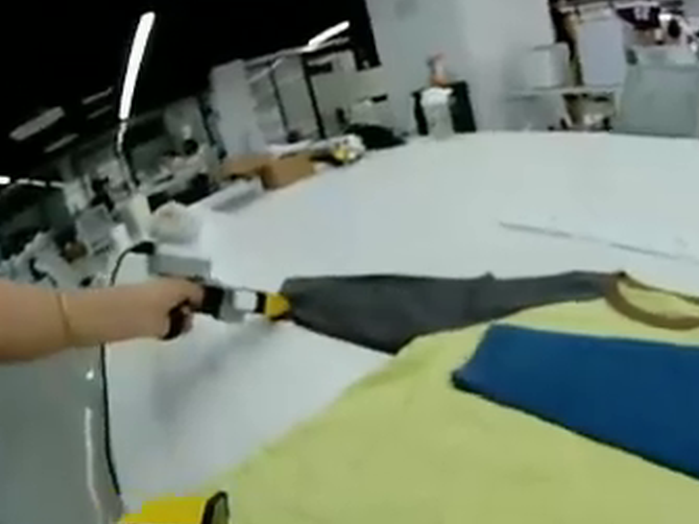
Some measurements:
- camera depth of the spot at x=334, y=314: 1.6 feet
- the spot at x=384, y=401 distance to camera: 1.1 feet
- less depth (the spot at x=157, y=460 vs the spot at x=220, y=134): the spot at x=157, y=460
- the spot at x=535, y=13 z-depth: 9.3 feet
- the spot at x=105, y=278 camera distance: 4.0 feet
